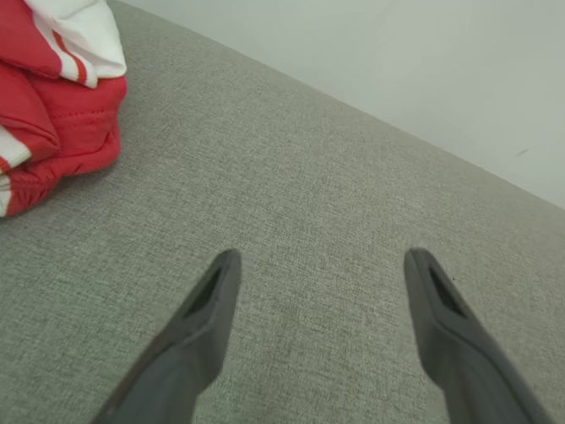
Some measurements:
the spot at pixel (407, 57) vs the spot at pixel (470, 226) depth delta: 254 mm
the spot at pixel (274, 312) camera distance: 183 mm
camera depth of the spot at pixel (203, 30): 571 mm
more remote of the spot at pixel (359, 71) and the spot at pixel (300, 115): the spot at pixel (359, 71)
